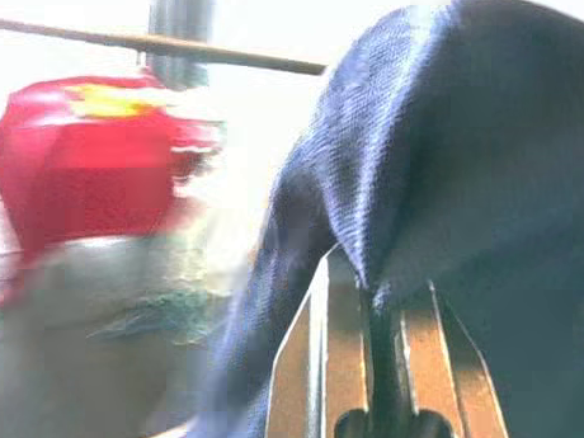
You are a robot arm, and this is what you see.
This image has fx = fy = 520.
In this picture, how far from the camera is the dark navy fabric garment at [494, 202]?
about 7.9 centimeters
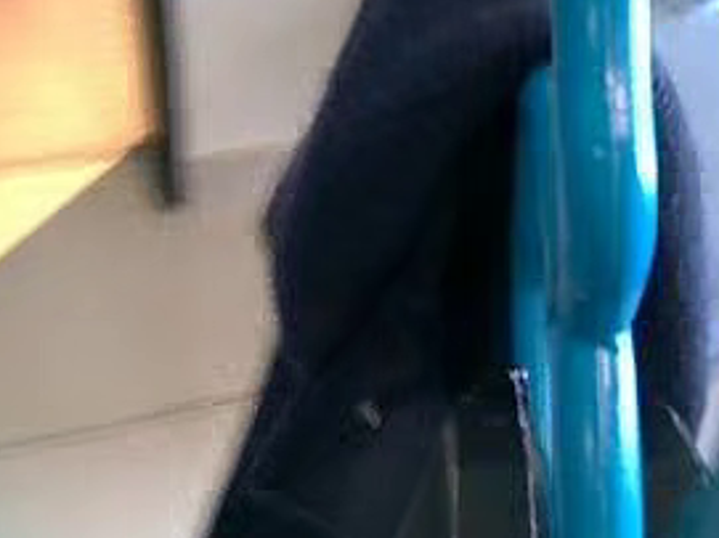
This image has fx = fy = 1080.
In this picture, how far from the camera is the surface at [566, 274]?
about 6.9 centimeters
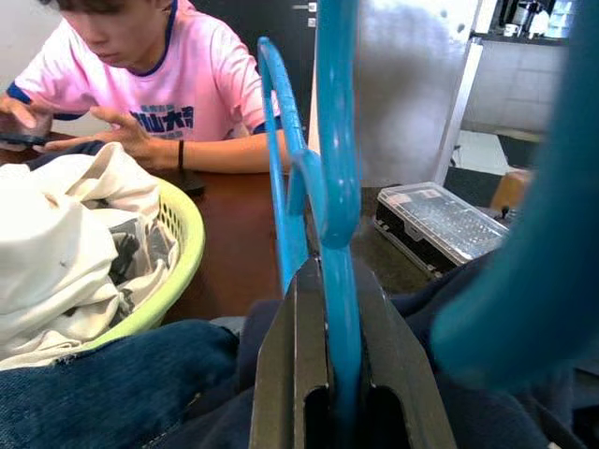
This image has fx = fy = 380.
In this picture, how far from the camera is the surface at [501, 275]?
about 6.1 centimeters
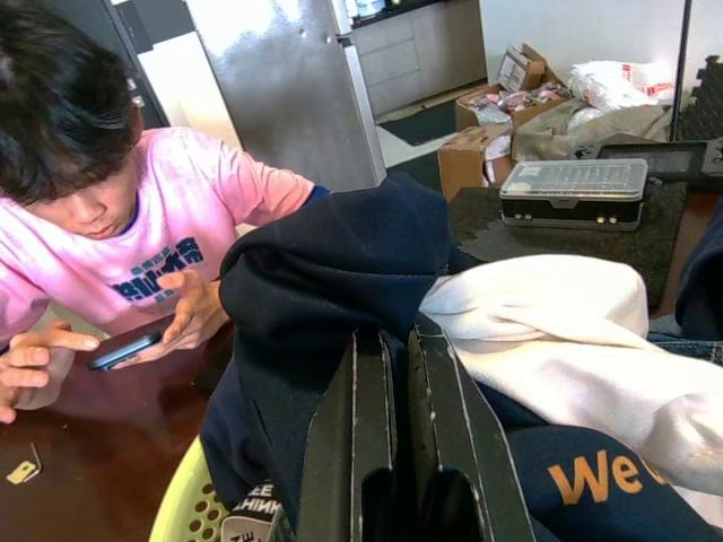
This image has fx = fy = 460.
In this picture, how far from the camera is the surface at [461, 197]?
about 67.1 centimeters
